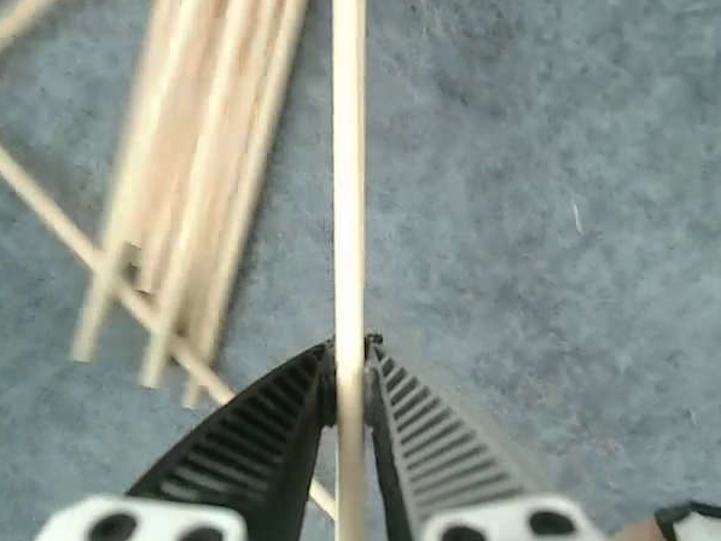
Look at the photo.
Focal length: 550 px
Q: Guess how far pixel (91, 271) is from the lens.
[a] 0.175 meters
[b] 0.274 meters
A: a
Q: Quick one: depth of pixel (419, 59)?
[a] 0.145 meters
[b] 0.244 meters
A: a
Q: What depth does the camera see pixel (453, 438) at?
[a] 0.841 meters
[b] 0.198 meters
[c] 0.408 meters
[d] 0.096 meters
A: d
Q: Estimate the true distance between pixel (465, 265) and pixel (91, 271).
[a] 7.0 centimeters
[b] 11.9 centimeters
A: b
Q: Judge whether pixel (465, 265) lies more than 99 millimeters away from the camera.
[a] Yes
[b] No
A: a
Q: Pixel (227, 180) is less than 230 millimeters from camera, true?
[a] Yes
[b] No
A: a
